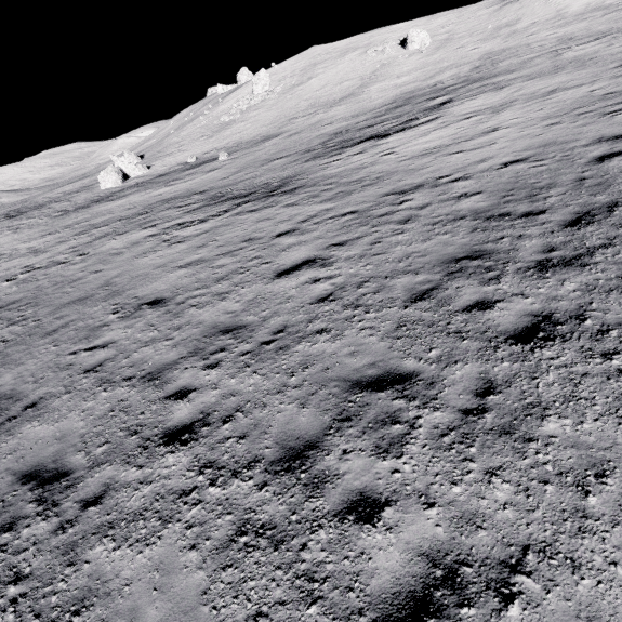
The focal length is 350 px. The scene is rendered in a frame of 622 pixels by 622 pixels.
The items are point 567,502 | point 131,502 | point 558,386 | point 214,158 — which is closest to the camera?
point 567,502

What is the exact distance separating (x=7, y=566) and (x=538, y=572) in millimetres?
6314

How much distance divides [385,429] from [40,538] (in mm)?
4995

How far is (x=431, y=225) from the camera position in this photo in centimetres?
962

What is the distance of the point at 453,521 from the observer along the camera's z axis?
11.8ft

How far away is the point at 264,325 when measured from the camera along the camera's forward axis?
783 centimetres

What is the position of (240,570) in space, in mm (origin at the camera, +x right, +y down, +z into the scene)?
(-759, 2801, 3817)

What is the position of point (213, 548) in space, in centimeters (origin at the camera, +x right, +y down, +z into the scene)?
(-113, 275, 409)

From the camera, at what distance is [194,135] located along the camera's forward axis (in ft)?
173

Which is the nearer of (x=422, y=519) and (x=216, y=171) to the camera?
(x=422, y=519)

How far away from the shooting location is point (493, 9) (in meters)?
49.2

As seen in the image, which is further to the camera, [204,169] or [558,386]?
[204,169]

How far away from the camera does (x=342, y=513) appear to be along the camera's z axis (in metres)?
4.00

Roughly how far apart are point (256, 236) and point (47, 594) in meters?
10.8

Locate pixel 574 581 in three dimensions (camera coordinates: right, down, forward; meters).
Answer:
(2.25, 2.30, 2.99)

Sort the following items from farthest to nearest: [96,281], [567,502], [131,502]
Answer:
[96,281]
[131,502]
[567,502]

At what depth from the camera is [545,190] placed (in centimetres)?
938

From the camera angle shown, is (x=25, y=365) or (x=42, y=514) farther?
(x=25, y=365)

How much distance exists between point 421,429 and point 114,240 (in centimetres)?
1995

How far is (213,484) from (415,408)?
297cm

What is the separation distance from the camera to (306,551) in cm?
379

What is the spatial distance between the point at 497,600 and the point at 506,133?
1700 centimetres

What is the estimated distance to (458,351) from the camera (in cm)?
552
